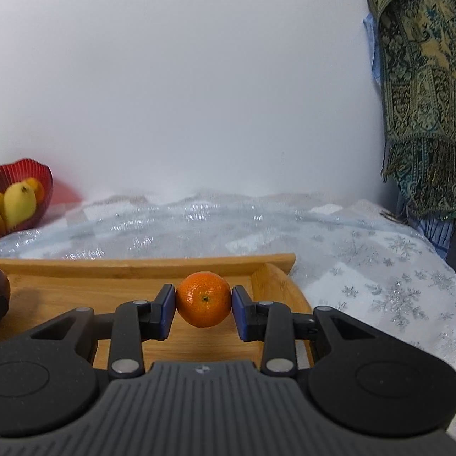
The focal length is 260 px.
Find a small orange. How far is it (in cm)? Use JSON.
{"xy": [203, 294], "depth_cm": 13.3}
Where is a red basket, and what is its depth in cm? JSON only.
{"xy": [3, 176], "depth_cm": 48.0}
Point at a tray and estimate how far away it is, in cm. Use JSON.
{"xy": [46, 289], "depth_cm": 24.4}
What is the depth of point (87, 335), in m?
0.075
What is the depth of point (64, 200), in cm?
58.7
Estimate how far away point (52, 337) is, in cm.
7.2
